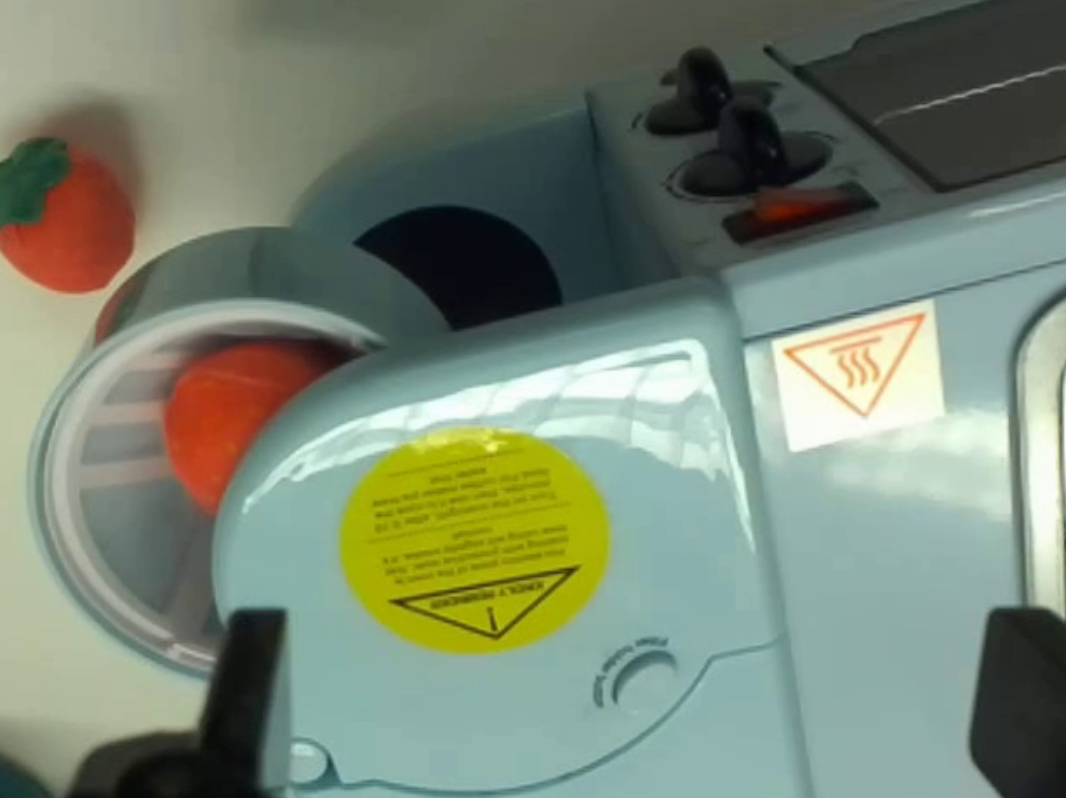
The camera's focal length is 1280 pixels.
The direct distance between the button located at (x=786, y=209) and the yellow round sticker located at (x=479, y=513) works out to 0.098 metres.
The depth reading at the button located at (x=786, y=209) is 0.288 metres.
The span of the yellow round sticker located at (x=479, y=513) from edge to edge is 0.064 metres.
